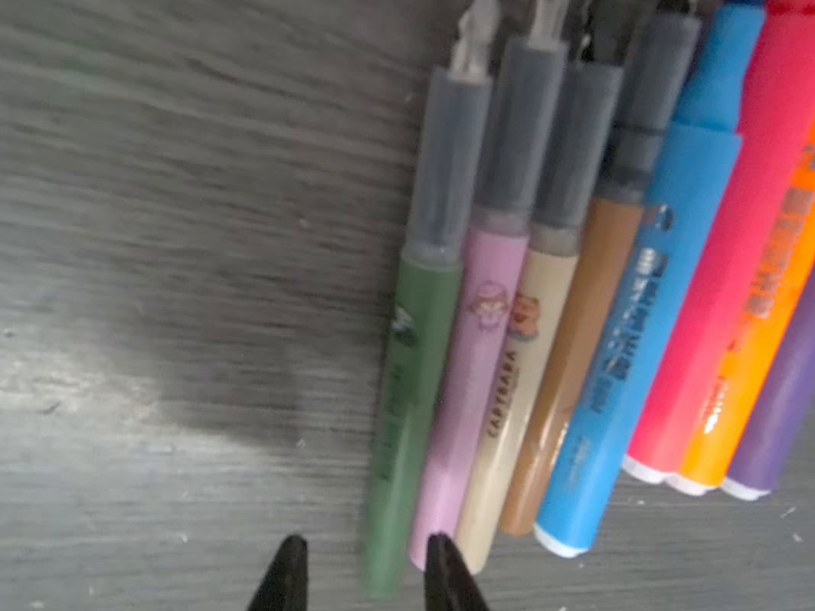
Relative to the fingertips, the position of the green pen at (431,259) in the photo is higher.
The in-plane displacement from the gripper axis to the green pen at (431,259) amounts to 1 centimetre right and 5 centimetres up.
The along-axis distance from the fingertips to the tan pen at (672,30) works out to 4 centimetres.
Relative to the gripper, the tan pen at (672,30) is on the right.
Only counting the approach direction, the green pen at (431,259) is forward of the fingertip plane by 2 centimetres.
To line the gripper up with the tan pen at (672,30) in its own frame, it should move 5 centimetres right and 8 centimetres up.
